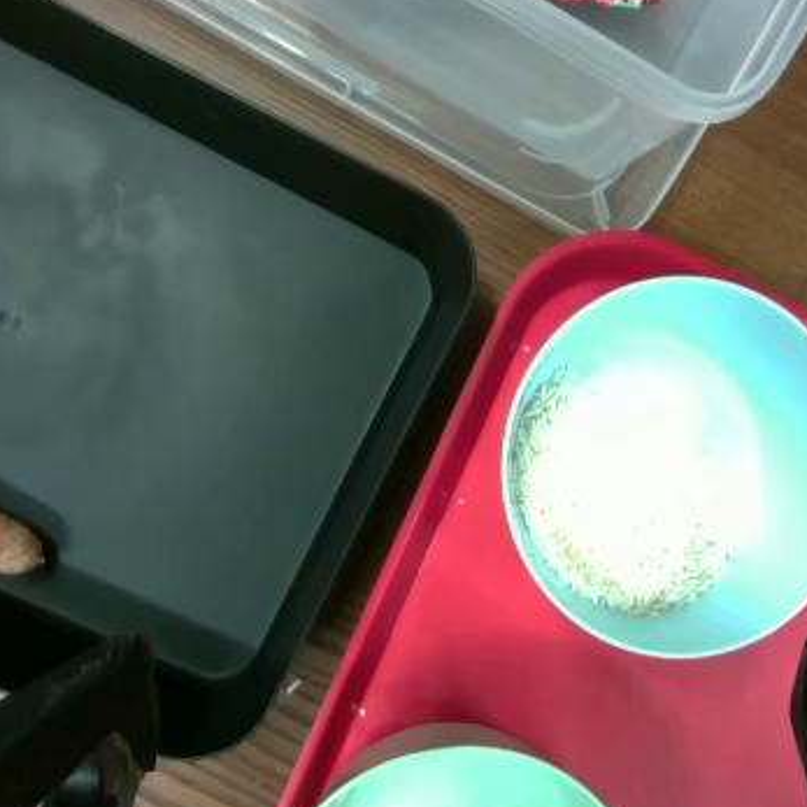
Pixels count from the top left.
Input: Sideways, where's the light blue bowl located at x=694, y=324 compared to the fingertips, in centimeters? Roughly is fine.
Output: Maybe 7 cm to the right.
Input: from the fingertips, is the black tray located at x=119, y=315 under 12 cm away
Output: No.
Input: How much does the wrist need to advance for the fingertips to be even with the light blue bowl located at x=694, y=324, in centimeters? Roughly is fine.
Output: 17 cm.
